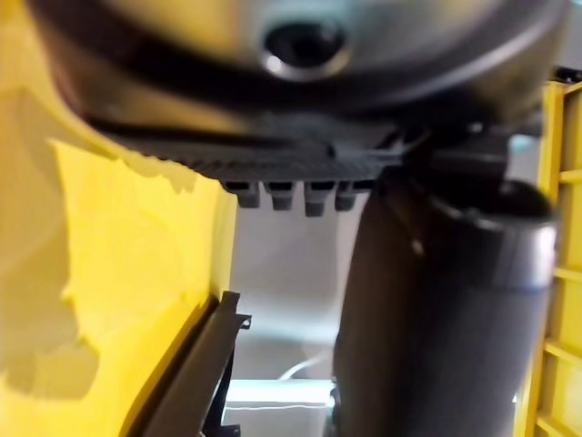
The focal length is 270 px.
Along the viewing direction, how far away is the spot at column 129, row 330? Reply in plain English.
Answer: It's about 0.115 m away.
I'd like to know which is nearer the camera: the spot at column 117, row 305 or the spot at column 421, row 106. Reply in plain English.
Answer: Going with the spot at column 421, row 106.
I want to know how far the spot at column 92, row 264 is from the spot at column 105, row 370. Reply in plain English.
Answer: Close to 0.046 m.
What is the depth value of the spot at column 92, row 264? Reply in plain English.
Answer: Roughly 0.087 m.
What's the camera depth reading for the spot at column 180, row 219? Reply in plain English.
Answer: About 0.145 m from the camera.
